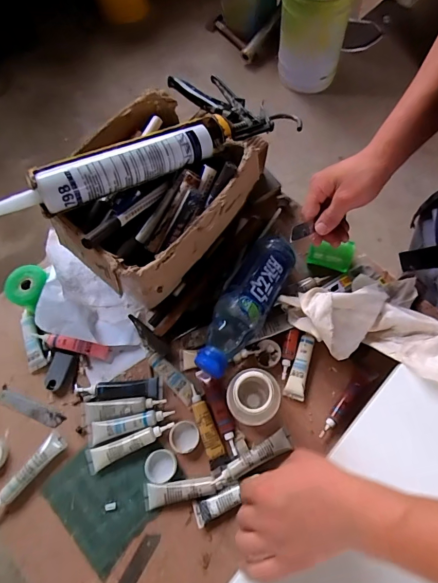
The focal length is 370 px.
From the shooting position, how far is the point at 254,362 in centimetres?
50.6

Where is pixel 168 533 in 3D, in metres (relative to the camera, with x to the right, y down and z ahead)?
(-0.055, 0.273, 0.458)

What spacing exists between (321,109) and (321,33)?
34.2 centimetres

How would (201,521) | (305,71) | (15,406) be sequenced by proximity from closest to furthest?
(201,521) → (15,406) → (305,71)

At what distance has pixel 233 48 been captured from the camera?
2070 mm

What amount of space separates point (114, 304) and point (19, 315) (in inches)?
5.05

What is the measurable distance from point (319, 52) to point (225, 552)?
196.9 centimetres

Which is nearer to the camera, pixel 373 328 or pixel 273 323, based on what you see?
pixel 373 328

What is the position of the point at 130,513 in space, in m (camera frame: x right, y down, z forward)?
(-0.098, 0.254, 0.467)

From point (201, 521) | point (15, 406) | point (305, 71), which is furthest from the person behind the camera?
point (305, 71)

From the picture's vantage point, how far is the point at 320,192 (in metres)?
0.423

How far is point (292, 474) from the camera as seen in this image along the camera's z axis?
349 millimetres

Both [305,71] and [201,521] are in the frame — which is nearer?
[201,521]

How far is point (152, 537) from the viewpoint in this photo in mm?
459

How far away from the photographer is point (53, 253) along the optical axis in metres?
0.570

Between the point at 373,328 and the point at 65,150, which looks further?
the point at 65,150

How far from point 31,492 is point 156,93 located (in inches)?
20.70

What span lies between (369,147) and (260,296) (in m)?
0.219

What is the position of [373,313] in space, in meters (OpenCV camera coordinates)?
(0.192, 0.026, 0.447)

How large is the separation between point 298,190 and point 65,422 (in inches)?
51.76

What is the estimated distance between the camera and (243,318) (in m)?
0.466

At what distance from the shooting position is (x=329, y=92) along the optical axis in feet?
5.979

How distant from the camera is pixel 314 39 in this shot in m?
1.634
